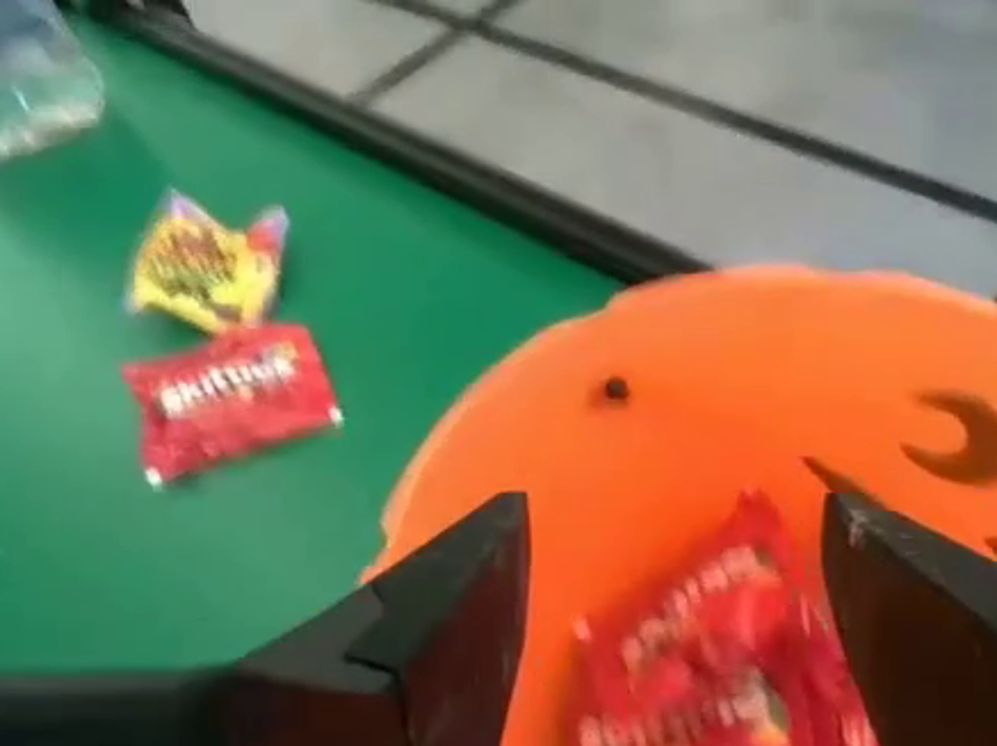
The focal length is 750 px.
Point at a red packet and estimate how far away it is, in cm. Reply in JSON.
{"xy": [231, 398], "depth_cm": 32.9}
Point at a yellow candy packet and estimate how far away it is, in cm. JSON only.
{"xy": [206, 265], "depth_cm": 36.6}
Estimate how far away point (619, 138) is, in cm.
179.1
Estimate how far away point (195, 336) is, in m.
0.363
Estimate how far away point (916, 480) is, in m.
0.215
